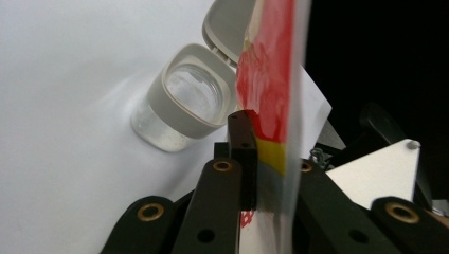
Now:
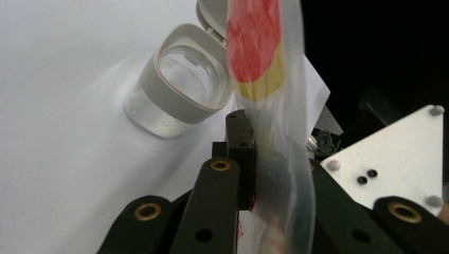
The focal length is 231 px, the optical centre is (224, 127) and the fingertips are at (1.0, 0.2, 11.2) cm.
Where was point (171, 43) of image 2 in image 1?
[178, 62]
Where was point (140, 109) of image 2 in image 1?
[146, 123]
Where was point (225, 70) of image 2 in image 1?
[228, 87]
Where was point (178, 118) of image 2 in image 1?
[183, 132]
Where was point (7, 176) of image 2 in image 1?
[17, 187]
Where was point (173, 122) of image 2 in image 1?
[177, 136]
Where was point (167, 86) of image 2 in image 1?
[173, 101]
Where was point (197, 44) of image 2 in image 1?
[202, 63]
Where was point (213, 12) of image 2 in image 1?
[218, 33]
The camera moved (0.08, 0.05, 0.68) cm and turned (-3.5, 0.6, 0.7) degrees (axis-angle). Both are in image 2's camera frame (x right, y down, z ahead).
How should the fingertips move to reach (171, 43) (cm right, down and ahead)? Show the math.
Same point in image 1: (178, 62)
Lens distortion: small
Without the rotation = (178, 62) rotated by (3.5, -0.6, -0.7) degrees = (174, 47)
Parallax in y = 47 − 43 = 4 px, too small to triangulate
Estimated depth ≈ 20.4 cm
Right of the camera = (x − centre x) × depth / focal length = (171 − 224) × 20.4 / 231 = -4.7 cm
Down from the camera = (y − centre y) × depth / focal length = (43 − 127) × 20.4 / 231 = -7.4 cm
From the fingertips = (right, down, depth) − fingertips = (-4.7, -7.4, 20.4) − (1.0, 0.2, 11.2) = (-5.7, -7.6, 9.2) cm
Between the fingers? no
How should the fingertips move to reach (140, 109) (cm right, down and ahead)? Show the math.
Same point in image 1: (146, 123)
Lens distortion: small
Without the rotation = (146, 123) rotated by (3.5, -0.6, -0.7) degrees = (143, 110)
Parallax in x = 143 − 140 = 3 px, too small to triangulate
Estimated depth ≈ 22.9 cm
Right of the camera = (x − centre x) × depth / focal length = (140 − 224) × 22.9 / 231 = -8.3 cm
Down from the camera = (y − centre y) × depth / focal length = (109 − 127) × 22.9 / 231 = -1.8 cm
From the fingertips = (right, down, depth) − fingertips = (-8.3, -1.8, 22.9) − (1.0, 0.2, 11.2) = (-9.3, -2.0, 11.7) cm
Between the fingers? no
